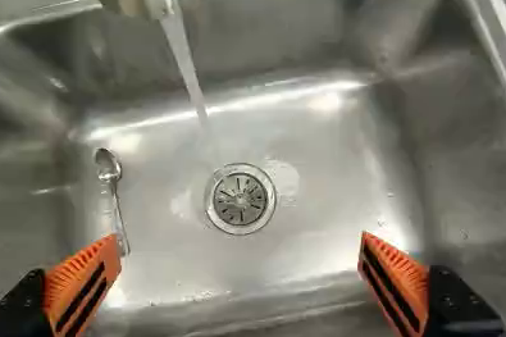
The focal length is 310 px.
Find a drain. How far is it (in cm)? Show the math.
Location: (240, 192)
Edge pixels: (240, 164), (240, 233)
Apparent size = 233 - 164 = 69 px
True size ≈ 11.1 cm
Distance = focal length * true size / apparent size = 310 * 11.1 / 69 = 49.9 cm
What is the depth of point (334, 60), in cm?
46.8
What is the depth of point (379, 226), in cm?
46.1
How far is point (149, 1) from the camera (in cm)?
11.2
